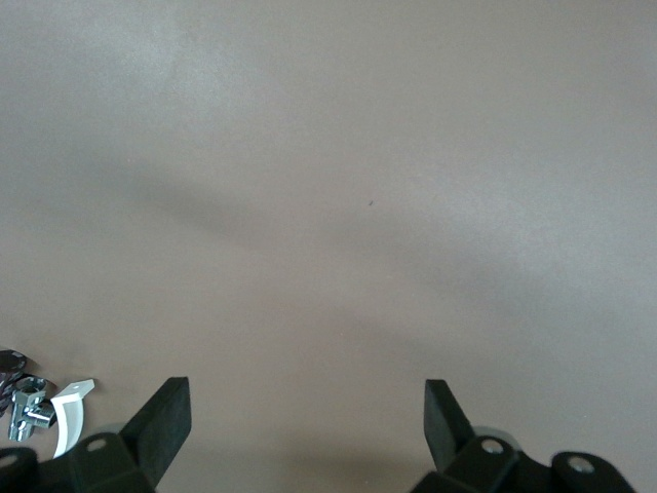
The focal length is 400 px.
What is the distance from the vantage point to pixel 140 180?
0.329 metres

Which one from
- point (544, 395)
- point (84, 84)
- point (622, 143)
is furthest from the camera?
point (544, 395)

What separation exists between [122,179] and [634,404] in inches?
20.71

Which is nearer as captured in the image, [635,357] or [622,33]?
[622,33]

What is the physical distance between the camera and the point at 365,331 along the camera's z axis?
0.367 meters

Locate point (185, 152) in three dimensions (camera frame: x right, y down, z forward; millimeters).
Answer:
(-120, -81, 325)

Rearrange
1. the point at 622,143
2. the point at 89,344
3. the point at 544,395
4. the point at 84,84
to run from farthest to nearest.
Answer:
1. the point at 544,395
2. the point at 89,344
3. the point at 622,143
4. the point at 84,84

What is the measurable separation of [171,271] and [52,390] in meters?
0.168

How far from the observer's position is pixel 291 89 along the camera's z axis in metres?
0.317

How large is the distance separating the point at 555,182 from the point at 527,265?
0.249 feet

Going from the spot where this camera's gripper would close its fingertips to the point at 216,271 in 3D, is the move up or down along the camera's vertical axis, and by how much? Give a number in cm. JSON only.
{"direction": "up", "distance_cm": 4.4}

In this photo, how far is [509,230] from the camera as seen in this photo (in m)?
0.349

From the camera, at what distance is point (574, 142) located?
33.3 centimetres

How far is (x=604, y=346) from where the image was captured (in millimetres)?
378

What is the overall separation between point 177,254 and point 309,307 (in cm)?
12.5

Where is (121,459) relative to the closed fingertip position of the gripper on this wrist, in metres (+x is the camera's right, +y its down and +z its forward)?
(-0.042, -0.011, -0.066)

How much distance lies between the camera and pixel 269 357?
1.214ft

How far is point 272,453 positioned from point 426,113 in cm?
34.9

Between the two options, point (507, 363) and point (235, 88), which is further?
point (507, 363)

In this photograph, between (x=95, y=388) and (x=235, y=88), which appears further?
(x=95, y=388)

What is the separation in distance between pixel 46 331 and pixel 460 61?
428 mm

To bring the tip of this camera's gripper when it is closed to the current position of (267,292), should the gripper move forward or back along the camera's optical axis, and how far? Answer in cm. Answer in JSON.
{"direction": "forward", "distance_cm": 19.1}

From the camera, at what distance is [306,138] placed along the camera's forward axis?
0.326m

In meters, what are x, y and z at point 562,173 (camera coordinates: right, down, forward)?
(0.197, -0.067, 0.339)

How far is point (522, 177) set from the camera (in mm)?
338

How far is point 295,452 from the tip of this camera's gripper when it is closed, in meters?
0.270

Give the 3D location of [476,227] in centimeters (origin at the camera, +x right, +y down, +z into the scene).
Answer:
(12.7, -2.1, 34.7)
